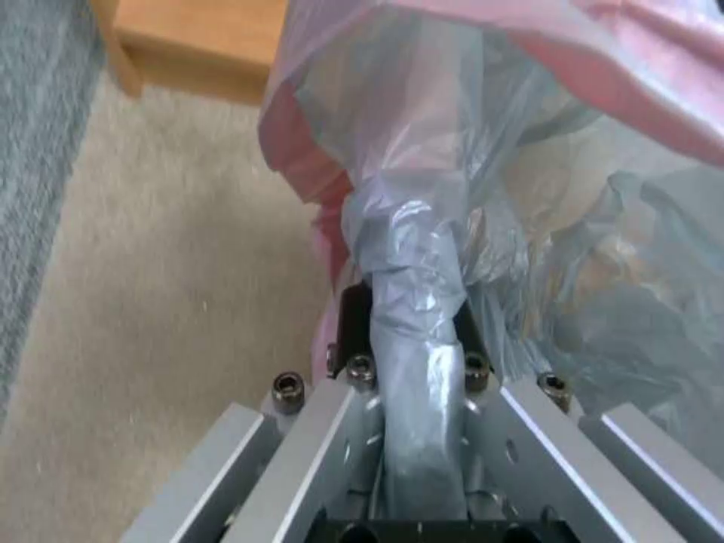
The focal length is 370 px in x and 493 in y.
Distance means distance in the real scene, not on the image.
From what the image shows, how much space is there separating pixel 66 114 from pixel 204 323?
0.715 ft

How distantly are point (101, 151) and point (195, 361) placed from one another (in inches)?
7.45

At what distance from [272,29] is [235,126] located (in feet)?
0.288

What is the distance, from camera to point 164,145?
0.386 meters

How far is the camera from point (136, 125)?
1.260ft

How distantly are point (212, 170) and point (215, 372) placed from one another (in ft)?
0.522

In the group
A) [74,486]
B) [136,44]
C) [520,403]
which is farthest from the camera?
[136,44]

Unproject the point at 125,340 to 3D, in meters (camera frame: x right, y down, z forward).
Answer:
(-0.214, 0.045, 0.332)

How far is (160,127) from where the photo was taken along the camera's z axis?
15.33 inches

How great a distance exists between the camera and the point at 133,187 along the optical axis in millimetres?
368

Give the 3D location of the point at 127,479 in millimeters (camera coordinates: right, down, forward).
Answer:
(-196, 128, 306)

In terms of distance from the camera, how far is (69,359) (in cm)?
31.9

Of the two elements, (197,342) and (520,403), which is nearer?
(520,403)

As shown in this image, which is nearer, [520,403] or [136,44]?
[520,403]

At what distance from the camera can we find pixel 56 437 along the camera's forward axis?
0.991 ft

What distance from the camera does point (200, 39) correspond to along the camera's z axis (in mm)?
346

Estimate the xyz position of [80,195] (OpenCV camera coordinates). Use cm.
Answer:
(-27.3, -5.6, 35.5)

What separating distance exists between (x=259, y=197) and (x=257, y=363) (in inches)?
5.16

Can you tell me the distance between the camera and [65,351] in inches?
12.58

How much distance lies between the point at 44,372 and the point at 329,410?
1.147 feet

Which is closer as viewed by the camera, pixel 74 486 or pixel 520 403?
pixel 520 403

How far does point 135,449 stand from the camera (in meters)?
0.312

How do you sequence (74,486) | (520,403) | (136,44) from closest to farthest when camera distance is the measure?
1. (520,403)
2. (74,486)
3. (136,44)
